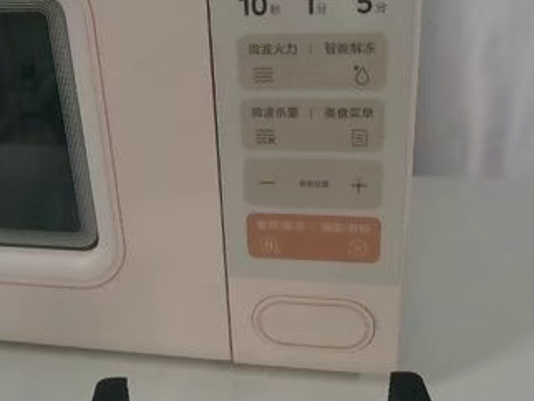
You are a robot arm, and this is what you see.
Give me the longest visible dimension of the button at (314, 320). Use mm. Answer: 57 mm
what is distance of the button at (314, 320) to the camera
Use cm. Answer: 30.7 cm
